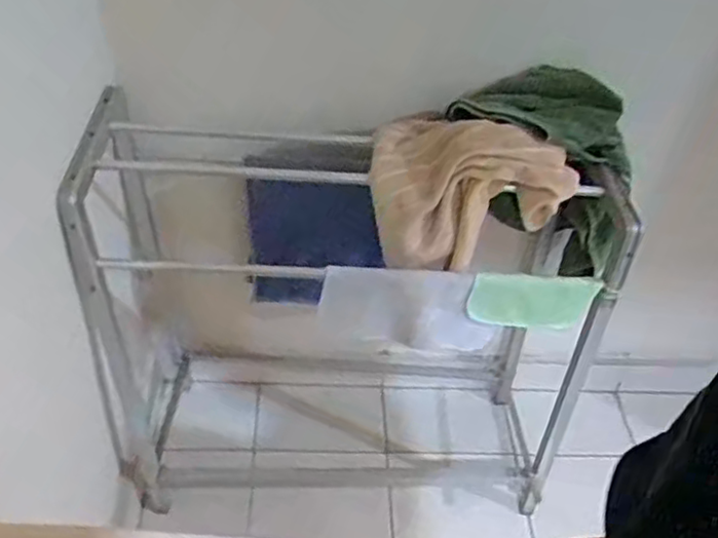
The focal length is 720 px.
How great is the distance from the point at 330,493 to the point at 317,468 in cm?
5.9

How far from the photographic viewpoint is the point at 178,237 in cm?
152.1

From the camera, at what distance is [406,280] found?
3.635 feet

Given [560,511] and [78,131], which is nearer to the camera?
[78,131]

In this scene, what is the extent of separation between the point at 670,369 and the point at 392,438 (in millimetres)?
737

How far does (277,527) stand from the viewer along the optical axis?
62.98 inches

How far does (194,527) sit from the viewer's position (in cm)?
158.4

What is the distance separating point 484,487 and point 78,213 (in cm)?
107.0

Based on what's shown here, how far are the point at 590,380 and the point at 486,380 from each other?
0.278 m

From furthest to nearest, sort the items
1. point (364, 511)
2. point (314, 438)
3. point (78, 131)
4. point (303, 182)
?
point (314, 438) > point (364, 511) > point (78, 131) > point (303, 182)

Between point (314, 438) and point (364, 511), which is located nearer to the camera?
point (364, 511)

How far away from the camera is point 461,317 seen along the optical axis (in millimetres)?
1174

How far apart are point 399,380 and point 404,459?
0.205 metres

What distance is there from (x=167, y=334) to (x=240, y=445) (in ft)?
1.037

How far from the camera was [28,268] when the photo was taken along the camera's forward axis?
1553 mm

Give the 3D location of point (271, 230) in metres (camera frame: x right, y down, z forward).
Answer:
(-0.148, -0.065, 1.224)

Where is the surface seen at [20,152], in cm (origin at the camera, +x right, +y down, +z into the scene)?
(-63.1, -21.7, 134.6)

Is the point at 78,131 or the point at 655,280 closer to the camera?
the point at 78,131

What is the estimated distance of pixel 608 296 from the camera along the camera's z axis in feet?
3.718

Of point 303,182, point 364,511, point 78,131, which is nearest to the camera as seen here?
point 303,182

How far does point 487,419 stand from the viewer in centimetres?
188.5

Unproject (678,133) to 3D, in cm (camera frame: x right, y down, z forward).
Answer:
(53.9, -22.8, 121.9)

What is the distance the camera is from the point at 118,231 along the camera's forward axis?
138.1cm
